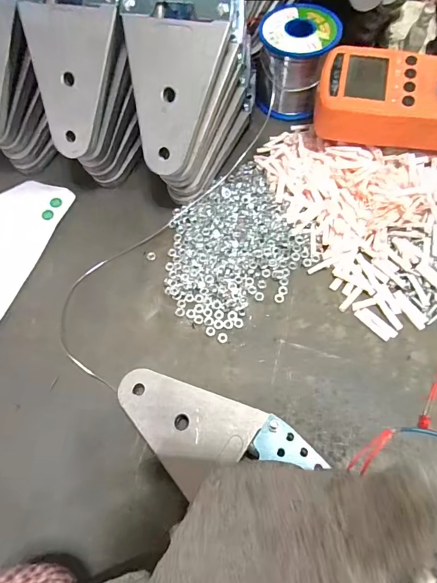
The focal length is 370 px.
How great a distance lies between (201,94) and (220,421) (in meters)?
0.209

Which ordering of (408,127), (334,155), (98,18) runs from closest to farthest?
(98,18), (408,127), (334,155)

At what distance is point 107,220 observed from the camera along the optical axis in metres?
0.307

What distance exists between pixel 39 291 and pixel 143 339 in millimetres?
93

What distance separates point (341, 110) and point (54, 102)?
203 mm

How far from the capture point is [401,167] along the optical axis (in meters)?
0.282

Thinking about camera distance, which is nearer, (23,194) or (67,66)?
(67,66)

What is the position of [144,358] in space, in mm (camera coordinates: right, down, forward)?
(-53, 47, 264)

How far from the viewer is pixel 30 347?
0.270 metres

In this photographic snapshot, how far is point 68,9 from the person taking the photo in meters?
0.240

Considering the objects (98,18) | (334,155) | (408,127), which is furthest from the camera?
(334,155)

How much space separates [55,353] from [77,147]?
0.150 meters

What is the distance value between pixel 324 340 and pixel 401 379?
2.17 inches

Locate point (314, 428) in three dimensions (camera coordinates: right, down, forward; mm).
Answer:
(63, 89, 242)

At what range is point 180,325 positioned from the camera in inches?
10.73

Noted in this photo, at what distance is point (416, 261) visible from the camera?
276mm

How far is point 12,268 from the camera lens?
11.44 inches

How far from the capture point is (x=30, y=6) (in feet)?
0.788

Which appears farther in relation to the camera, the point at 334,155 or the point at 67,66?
the point at 334,155

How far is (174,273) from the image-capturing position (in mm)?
286

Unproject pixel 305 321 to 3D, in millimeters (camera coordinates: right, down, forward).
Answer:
(63, 22, 270)

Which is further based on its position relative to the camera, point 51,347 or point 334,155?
point 334,155

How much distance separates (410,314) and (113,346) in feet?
0.702
